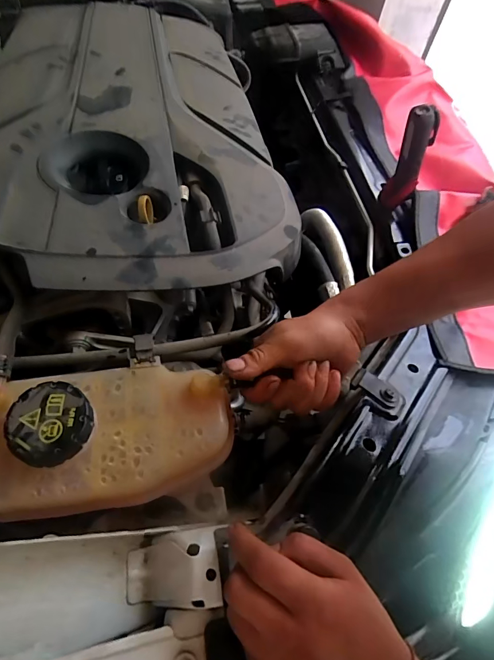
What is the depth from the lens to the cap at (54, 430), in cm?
31.3
